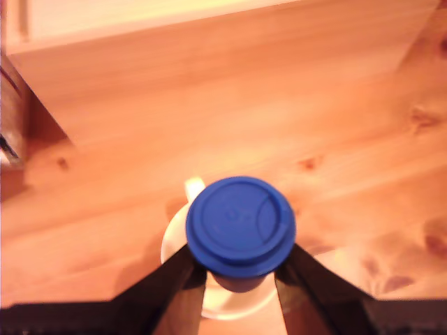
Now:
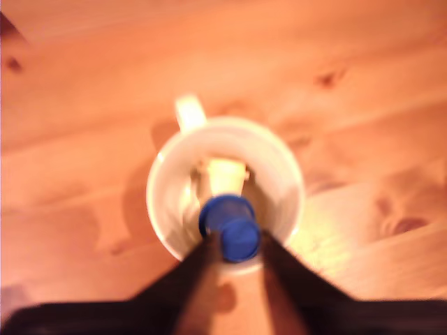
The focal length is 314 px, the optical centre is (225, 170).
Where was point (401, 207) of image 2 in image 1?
[387, 267]
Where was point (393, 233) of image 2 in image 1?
[383, 291]
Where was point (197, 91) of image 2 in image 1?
[203, 176]
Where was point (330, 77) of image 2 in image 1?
[311, 161]
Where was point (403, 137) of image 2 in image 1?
[380, 206]
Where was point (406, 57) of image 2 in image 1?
[373, 143]
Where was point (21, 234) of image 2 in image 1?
[52, 299]
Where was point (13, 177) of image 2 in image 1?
[52, 250]
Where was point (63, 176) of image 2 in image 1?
[92, 248]
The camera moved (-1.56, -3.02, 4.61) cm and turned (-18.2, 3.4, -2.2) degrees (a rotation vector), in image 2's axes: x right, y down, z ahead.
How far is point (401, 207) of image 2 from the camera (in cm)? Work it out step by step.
In image 1: (387, 267)
Lens distortion: small
With the camera's turn undone = (387, 267) rotated by (18.2, -3.4, 2.2) degrees = (356, 168)
Shift in x = 356 - 401 = -45 px
Pixels from centre = 356 - 225 = 131 px
Depth = (focal length × move right - pixels from centre × move ahead) / shift = (314 × (-1.56) - 131 × 4.61) / (-45) = (-489.84 - 603.91) / (-45) = -1093.75 / (-45) = 24.3 cm
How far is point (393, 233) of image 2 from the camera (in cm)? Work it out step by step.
In image 1: (383, 291)
Lens distortion: small
With the camera's turn undone = (383, 291) rotated by (18.2, -3.4, 2.2) degrees = (348, 189)
Shift in x = 348 - 393 = -45 px
Pixels from centre = 348 - 225 = 123 px
Depth = (focal length × move right - pixels from centre × move ahead) / shift = (314 × (-1.56) - 123 × 4.61) / (-45) = (-489.84 - 567.03) / (-45) = -1056.87 / (-45) = 23.5 cm
